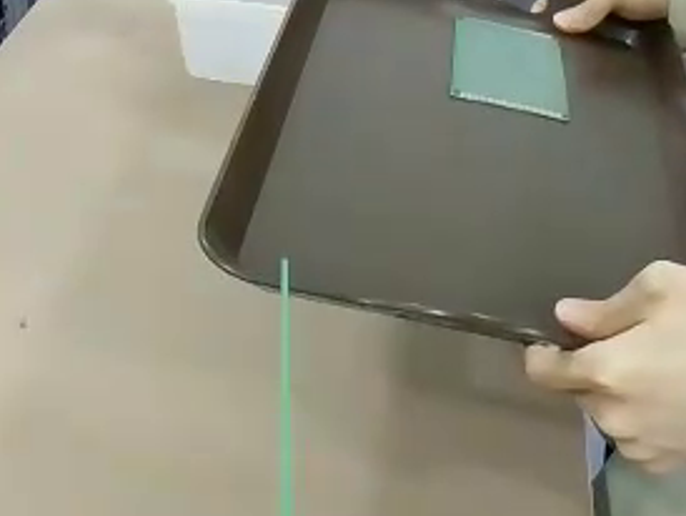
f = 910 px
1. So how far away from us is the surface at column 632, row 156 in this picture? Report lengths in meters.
The surface at column 632, row 156 sits about 0.566 m away.
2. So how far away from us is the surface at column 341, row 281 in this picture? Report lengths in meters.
The surface at column 341, row 281 sits about 0.445 m away.
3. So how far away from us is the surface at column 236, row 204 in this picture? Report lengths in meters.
The surface at column 236, row 204 sits about 0.459 m away.
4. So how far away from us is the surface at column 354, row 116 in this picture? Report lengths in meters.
The surface at column 354, row 116 sits about 0.549 m away.
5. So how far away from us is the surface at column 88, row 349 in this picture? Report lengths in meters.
The surface at column 88, row 349 sits about 0.616 m away.
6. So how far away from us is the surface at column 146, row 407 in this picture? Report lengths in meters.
The surface at column 146, row 407 sits about 0.582 m away.
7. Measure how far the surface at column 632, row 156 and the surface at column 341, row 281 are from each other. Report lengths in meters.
Around 0.240 m, point to point.
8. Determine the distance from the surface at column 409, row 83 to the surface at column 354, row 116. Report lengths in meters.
Looks like 0.058 m.
